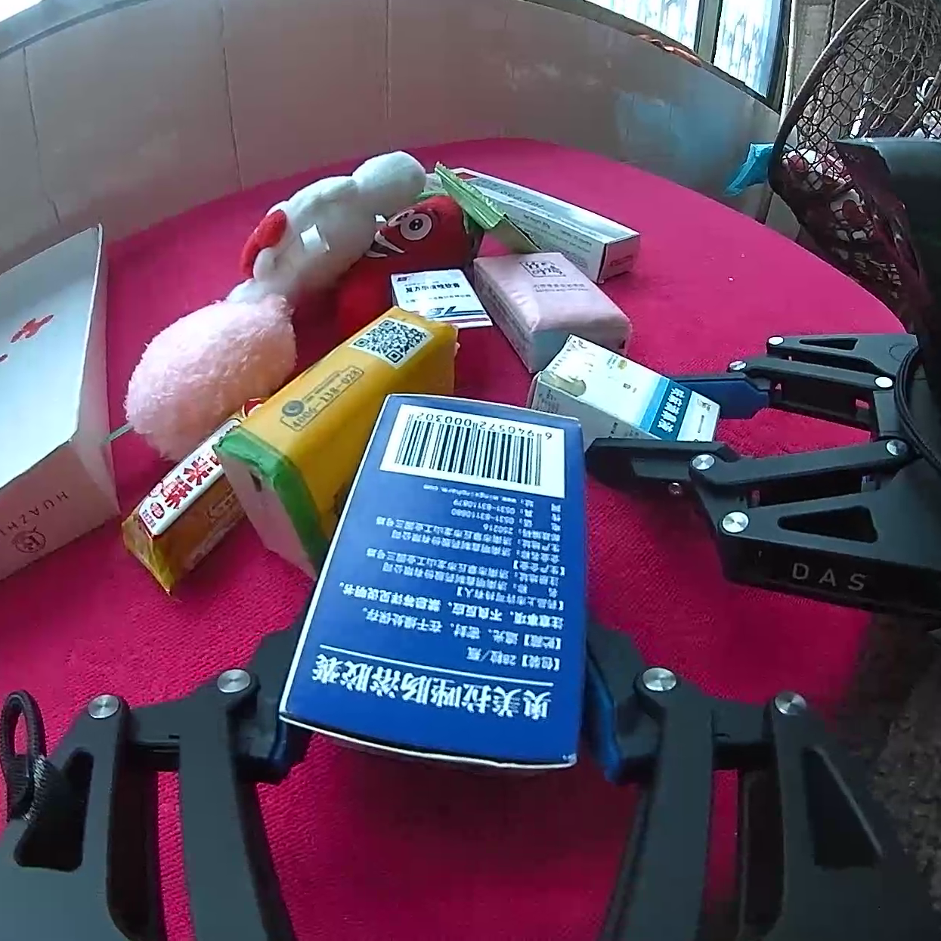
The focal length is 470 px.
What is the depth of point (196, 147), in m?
0.336
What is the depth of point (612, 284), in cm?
28.7
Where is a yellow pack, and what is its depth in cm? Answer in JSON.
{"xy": [336, 428], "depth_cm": 11.7}
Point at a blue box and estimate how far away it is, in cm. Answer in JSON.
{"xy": [450, 564], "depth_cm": 8.7}
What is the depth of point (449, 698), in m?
0.071
